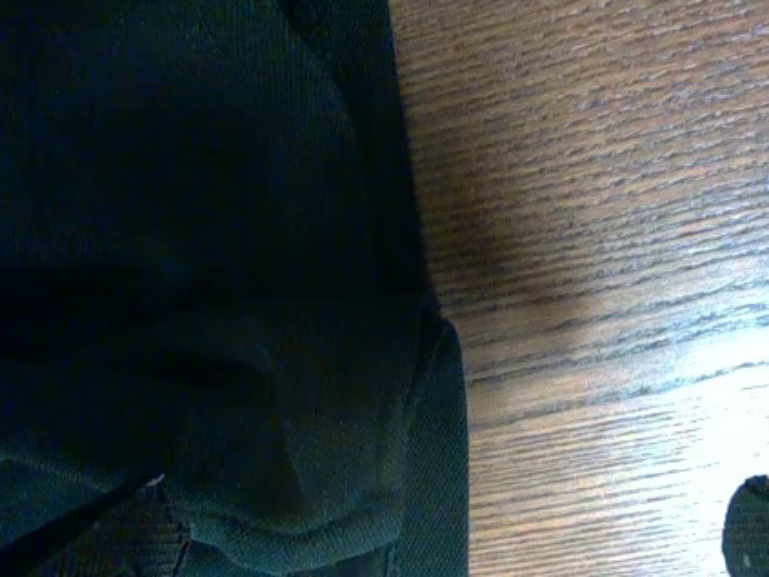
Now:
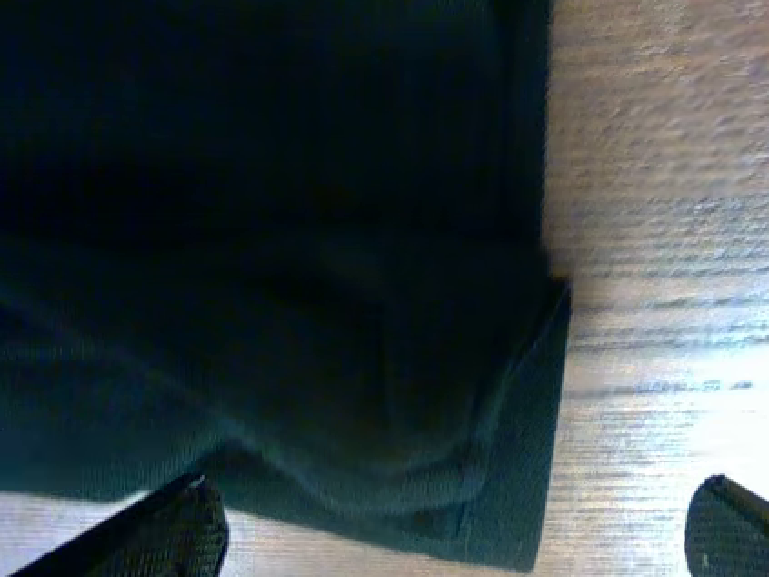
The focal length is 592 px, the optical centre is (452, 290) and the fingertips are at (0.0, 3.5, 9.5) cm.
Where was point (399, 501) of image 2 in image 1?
[317, 556]
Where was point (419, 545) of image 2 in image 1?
out of view
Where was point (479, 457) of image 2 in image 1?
[392, 500]
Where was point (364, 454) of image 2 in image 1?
[272, 517]
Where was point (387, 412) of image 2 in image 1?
[292, 471]
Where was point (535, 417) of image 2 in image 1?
[445, 452]
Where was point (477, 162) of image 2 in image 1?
[354, 222]
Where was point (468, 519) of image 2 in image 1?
[394, 562]
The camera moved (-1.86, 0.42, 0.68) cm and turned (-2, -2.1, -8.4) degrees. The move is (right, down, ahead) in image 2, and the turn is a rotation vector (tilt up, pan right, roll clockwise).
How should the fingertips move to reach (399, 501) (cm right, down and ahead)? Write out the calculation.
Same point in image 1: (317, 556)
Lens distortion: small
With the camera's turn undone = (317, 556) rotated by (2, 2.1, 8.4) degrees = (306, 509)
Shift in x = 306 - 399 = -93 px
Pixels from centre = 306 - 452 = -146 px
Depth = (focal length × move right - pixels from centre × move ahead) / shift = (592 × (-1.86) - (-146) × 0.68) / (-93) = (-1101.12 - (-99.28)) / (-93) = -1001.84 / (-93) = 10.8 cm
Right of the camera = (x - centre x) × depth / focal length = (399 - 452) × 10.8 / 592 = -1.0 cm
Down from the camera = (y - centre y) × depth / focal length = (501 - 290) × 10.8 / 592 = 3.8 cm
Offset = (right, down, depth) - fingertips = (-1.0, 3.8, 10.8) - (0.0, 3.5, 9.5) = (-1.0, 0.3, 1.3) cm
Is that point where the fingertips would close? maybe
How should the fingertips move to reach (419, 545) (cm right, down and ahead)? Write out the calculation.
Same point in image 1: out of view, so can't triangulate
Estimated depth ≈ 12.5 cm
Right of the camera = (x - centre x) × depth / focal length = (419 - 452) × 12.5 / 592 = -0.7 cm
Down from the camera = (y - centre y) × depth / focal length = (545 - 290) × 12.5 / 592 = 5.4 cm
Offset = (right, down, depth) - fingertips = (-0.7, 5.4, 12.5) - (0.0, 3.5, 9.5) = (-0.7, 1.9, 3.0) cm
Is that point where the fingertips would close? no
